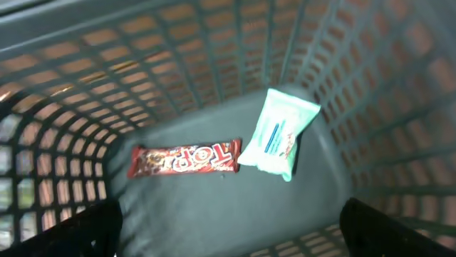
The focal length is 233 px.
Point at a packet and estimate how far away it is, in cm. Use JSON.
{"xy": [279, 133], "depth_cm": 34.9}
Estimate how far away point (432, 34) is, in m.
0.168
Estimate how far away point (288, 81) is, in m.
0.376
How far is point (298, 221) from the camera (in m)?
0.334
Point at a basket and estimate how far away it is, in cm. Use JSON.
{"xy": [214, 43], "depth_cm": 25.0}
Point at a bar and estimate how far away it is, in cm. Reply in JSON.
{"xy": [184, 158], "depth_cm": 35.9}
